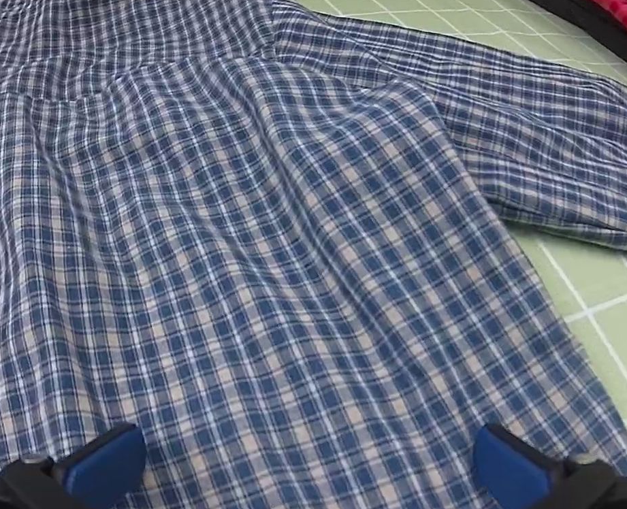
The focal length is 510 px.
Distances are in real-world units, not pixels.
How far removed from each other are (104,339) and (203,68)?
0.510 feet

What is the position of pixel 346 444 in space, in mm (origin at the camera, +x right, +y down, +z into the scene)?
(10, 57, 145)

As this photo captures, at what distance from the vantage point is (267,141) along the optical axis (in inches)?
8.31

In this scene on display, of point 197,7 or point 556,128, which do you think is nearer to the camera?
point 556,128

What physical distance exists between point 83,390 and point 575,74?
0.325 meters

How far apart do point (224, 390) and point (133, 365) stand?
0.033 meters

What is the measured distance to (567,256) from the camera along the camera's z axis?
0.655ft

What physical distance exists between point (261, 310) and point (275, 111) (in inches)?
3.54

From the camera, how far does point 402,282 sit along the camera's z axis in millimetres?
170

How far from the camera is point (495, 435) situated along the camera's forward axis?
11.1 centimetres

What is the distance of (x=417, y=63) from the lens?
297 mm

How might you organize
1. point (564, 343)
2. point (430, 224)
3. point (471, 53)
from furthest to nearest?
1. point (471, 53)
2. point (430, 224)
3. point (564, 343)

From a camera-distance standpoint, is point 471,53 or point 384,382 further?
point 471,53

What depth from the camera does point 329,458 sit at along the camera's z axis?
14.4cm

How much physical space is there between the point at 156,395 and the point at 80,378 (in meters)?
0.026

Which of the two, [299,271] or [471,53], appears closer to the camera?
[299,271]

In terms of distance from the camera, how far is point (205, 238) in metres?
0.190

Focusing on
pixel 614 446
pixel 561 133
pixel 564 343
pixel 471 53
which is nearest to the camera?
pixel 614 446

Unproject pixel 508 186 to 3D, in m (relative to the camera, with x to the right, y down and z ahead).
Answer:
(0.083, -0.030, 0.206)

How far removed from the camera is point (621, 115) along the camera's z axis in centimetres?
25.3

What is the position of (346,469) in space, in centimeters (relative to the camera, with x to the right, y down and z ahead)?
(1.0, 6.4, 14.1)

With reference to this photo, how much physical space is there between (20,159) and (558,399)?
0.234 m

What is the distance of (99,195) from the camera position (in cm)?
21.5
